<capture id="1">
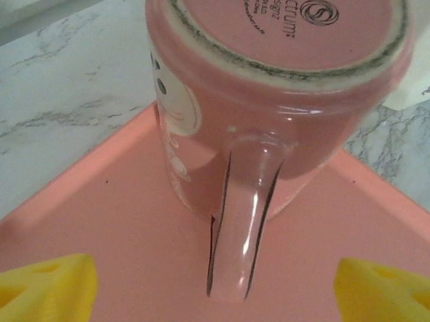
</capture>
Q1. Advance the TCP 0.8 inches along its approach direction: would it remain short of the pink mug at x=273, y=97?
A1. No

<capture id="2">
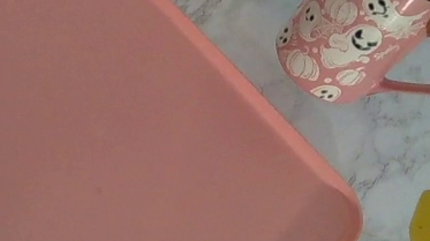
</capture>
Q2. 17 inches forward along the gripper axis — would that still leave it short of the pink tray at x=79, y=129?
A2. No

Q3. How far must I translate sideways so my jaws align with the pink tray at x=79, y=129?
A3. Left: 3.2 inches

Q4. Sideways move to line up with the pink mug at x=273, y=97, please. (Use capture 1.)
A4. Right: 0.6 inches

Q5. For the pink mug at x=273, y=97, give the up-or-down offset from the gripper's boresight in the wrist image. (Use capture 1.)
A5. Up: 2.1 inches

